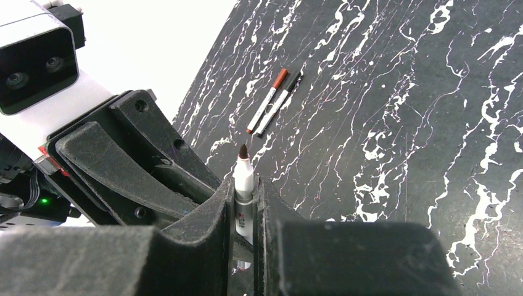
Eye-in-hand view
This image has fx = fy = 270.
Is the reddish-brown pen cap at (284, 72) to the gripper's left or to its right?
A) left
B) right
B) right
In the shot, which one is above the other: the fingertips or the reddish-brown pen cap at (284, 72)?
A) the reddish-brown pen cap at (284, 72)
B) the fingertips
A) the reddish-brown pen cap at (284, 72)
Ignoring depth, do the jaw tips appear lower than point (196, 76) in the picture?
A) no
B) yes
B) yes
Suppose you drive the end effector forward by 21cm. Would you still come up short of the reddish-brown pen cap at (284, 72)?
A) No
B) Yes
B) Yes
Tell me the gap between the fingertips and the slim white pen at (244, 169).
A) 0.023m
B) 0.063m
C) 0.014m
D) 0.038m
D) 0.038m
